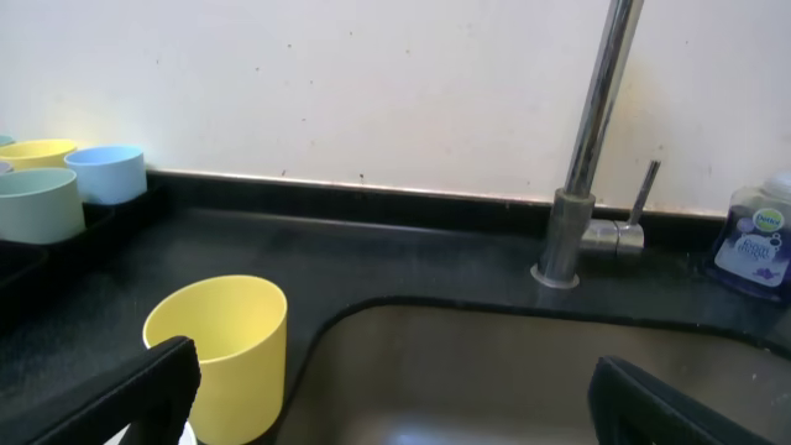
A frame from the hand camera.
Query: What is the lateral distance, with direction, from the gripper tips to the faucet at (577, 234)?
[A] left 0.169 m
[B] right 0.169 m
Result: B
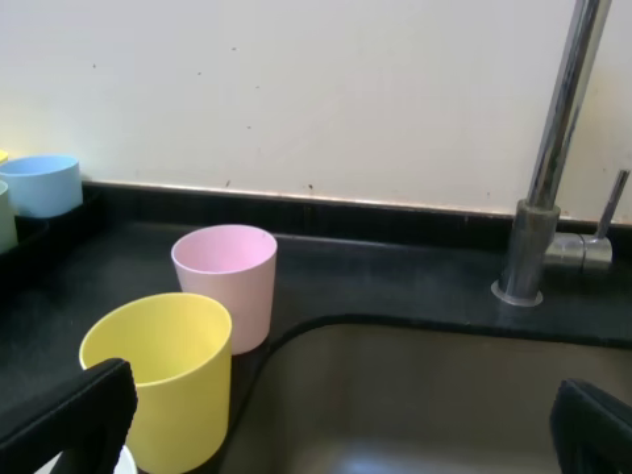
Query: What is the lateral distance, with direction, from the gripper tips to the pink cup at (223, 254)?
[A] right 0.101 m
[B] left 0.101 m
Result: B
